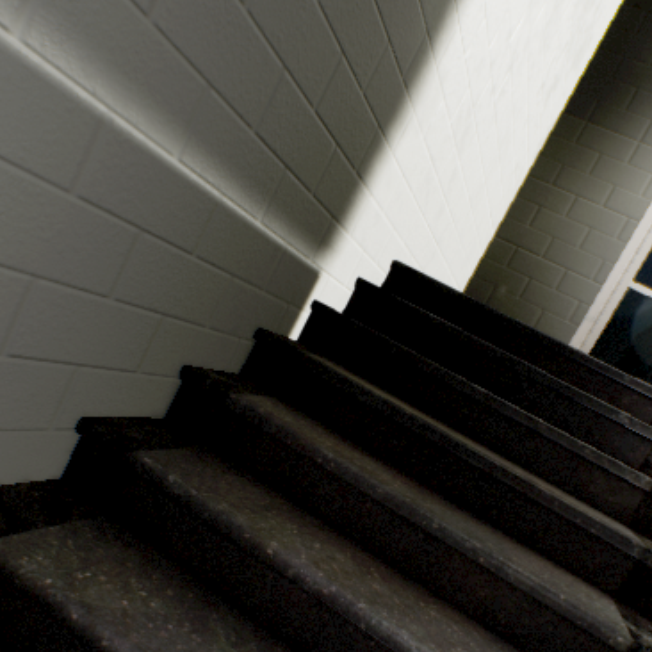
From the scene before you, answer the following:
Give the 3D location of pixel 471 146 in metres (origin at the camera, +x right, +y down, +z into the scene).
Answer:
(0.74, -0.87, 3.01)

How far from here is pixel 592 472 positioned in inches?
71.1

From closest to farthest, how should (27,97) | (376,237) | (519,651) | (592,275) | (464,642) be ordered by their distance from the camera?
(27,97) < (464,642) < (519,651) < (376,237) < (592,275)

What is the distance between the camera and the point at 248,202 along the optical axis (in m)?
1.61

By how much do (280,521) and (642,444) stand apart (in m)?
1.47

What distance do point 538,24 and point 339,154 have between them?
178cm

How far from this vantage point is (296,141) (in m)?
1.68

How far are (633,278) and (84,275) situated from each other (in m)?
4.11

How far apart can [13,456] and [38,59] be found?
78 cm

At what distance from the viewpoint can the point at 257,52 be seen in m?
1.40

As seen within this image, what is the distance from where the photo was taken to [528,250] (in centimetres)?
435

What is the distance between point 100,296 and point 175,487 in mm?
448

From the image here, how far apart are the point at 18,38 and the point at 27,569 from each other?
87cm

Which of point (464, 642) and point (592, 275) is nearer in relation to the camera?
point (464, 642)

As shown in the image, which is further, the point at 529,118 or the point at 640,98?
the point at 640,98

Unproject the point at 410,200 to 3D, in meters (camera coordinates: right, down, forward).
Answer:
(0.38, -0.53, 2.63)

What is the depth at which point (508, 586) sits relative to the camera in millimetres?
1294

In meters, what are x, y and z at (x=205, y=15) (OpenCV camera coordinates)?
(-0.23, -0.58, 1.23)

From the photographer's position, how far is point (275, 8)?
139 cm

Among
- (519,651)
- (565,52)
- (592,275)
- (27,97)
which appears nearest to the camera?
(27,97)

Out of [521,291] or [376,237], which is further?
[521,291]

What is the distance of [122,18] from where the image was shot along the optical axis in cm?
108

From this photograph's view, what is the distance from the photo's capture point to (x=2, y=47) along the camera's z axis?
3.07 feet
